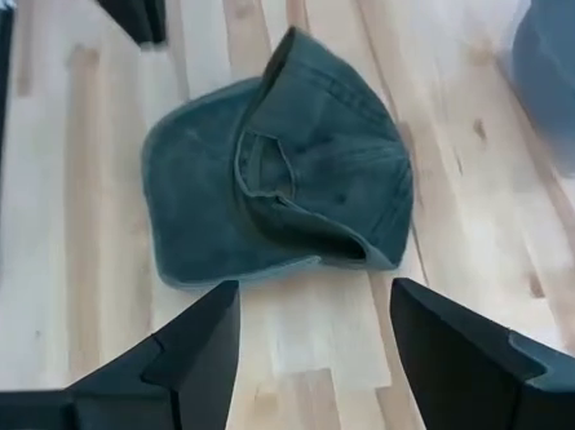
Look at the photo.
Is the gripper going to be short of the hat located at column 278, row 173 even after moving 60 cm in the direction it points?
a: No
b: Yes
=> a
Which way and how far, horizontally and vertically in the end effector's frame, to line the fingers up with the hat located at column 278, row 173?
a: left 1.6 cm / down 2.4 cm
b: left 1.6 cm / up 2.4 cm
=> a
